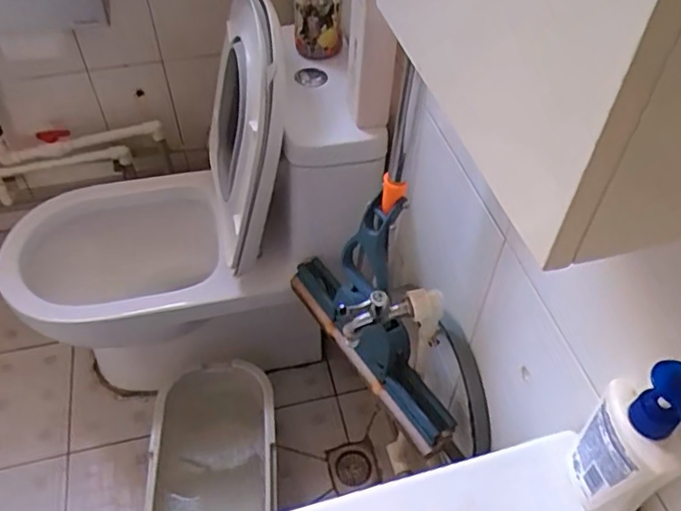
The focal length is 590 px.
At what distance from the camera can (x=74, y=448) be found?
1344mm

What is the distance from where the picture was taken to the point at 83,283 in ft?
4.813

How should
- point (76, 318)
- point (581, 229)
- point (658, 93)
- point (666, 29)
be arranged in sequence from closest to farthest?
point (666, 29) < point (658, 93) < point (581, 229) < point (76, 318)

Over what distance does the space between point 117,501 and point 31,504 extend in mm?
178

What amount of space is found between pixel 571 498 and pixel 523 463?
4.5cm

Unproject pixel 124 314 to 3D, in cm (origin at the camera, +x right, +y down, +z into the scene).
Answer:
(-40.4, 11.0, 111.5)

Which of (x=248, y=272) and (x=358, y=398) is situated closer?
(x=248, y=272)

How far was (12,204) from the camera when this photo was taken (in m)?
1.761

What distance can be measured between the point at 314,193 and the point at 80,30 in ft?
2.606

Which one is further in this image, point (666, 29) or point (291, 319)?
point (291, 319)

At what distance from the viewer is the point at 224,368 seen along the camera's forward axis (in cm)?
128.4

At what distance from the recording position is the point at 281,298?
44.86 inches

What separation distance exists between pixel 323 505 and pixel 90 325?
0.774 m

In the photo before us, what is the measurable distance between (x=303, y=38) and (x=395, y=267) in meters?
0.445

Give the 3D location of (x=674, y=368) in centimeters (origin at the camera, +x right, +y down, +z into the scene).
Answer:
(21.9, 7.4, 38.5)

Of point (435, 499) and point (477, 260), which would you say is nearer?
point (435, 499)

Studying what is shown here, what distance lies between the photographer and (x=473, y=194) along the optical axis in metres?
0.676

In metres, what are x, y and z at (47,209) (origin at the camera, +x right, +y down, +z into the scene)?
(-0.678, -0.106, 1.377)

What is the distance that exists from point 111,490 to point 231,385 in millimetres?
334

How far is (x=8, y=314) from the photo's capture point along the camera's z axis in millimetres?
1567

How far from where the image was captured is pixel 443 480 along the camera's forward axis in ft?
1.667

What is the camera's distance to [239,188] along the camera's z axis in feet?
3.310

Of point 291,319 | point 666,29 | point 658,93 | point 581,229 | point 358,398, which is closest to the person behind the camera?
point 666,29
